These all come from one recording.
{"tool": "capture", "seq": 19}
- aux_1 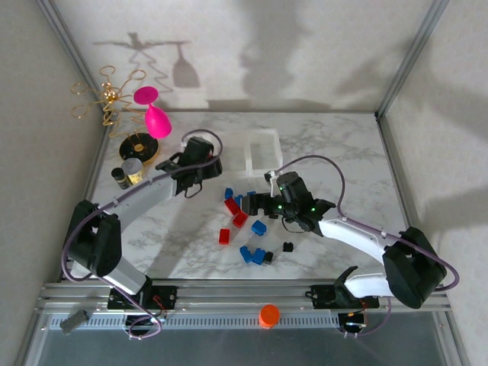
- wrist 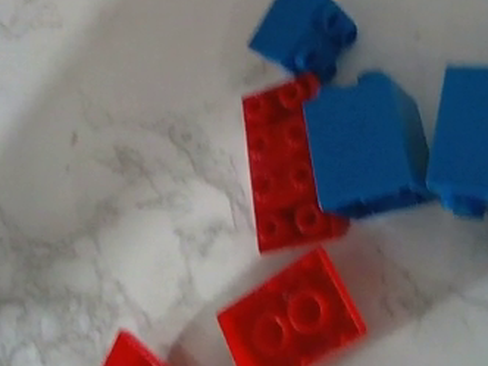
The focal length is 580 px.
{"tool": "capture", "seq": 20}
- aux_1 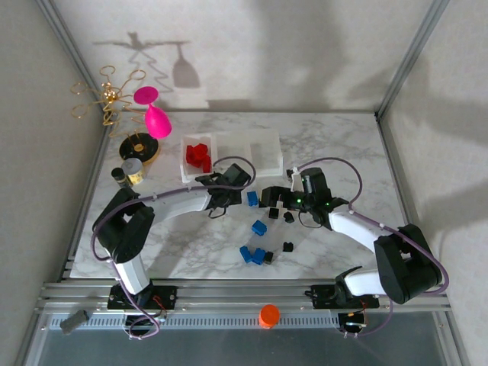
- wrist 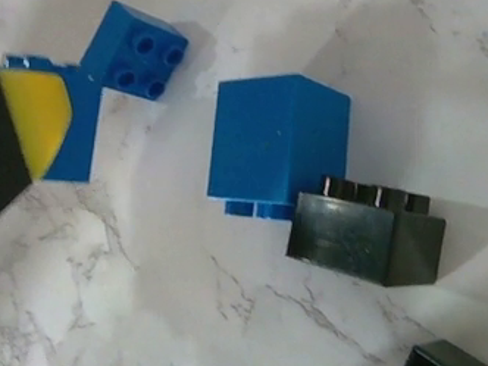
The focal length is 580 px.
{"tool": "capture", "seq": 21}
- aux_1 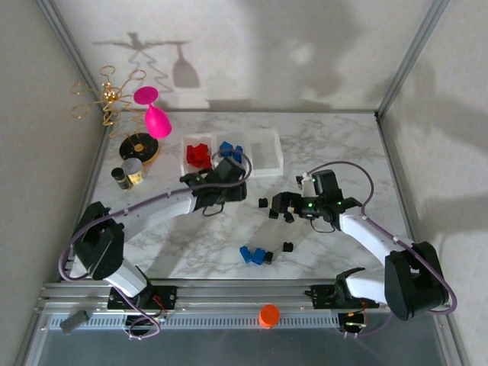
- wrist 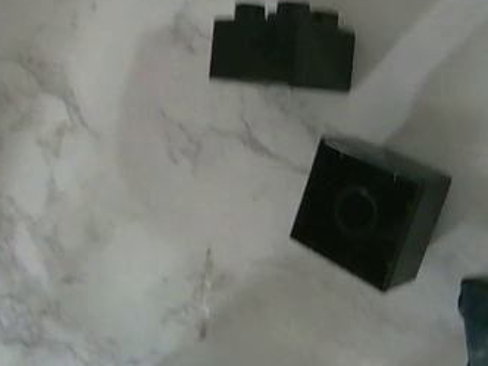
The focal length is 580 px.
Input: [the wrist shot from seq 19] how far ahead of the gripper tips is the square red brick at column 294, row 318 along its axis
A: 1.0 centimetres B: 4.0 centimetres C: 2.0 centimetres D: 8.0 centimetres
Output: D
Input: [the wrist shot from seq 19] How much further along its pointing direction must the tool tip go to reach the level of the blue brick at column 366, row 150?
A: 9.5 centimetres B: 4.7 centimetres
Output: A
